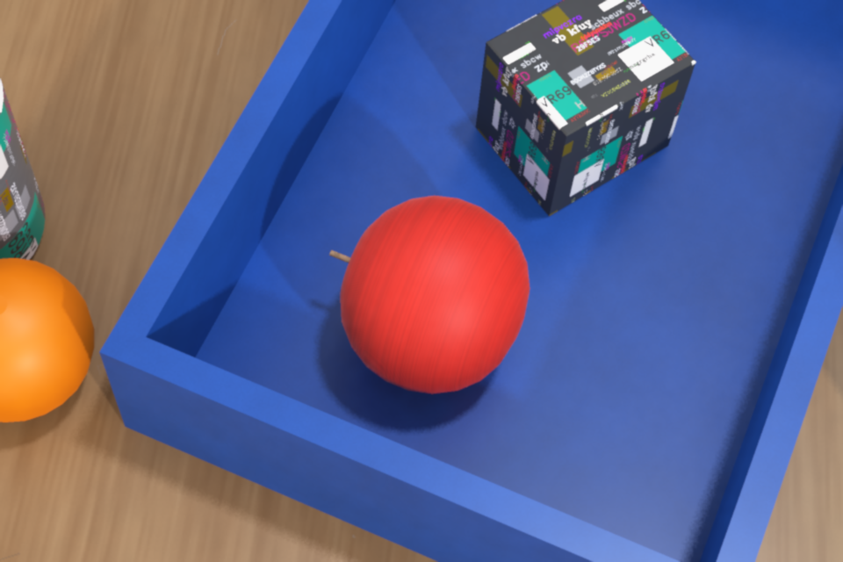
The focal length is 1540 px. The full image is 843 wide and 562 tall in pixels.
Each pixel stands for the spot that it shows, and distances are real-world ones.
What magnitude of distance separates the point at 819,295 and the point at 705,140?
0.468 feet

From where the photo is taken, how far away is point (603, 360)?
0.68 meters

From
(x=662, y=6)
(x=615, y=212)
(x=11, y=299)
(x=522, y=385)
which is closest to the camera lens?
(x=11, y=299)

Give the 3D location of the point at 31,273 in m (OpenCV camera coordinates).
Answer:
(-0.160, -0.003, 0.631)

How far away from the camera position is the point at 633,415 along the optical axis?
26.42 inches

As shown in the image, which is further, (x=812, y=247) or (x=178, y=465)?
(x=812, y=247)

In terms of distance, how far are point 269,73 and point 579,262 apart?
166 mm

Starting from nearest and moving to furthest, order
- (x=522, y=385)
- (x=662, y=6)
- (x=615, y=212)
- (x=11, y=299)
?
(x=11, y=299) → (x=522, y=385) → (x=615, y=212) → (x=662, y=6)

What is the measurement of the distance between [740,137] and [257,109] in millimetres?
241

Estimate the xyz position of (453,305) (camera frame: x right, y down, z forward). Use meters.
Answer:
(0.013, 0.010, 0.608)

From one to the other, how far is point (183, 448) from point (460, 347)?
0.13 meters

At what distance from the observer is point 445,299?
0.61 meters

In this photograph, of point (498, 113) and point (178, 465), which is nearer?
point (178, 465)

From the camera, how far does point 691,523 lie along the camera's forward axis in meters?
0.65

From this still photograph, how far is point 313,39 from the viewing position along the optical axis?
67.1 cm

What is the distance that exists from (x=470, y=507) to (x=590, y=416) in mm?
115

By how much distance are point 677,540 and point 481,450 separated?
0.297 feet

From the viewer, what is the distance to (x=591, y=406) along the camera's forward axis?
67.2 centimetres

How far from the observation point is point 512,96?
2.241ft

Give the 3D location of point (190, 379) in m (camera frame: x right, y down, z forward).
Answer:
(-0.089, 0.038, 0.593)

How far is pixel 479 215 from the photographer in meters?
0.63

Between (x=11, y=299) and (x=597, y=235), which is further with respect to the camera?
(x=597, y=235)

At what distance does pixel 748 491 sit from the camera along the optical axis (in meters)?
0.58
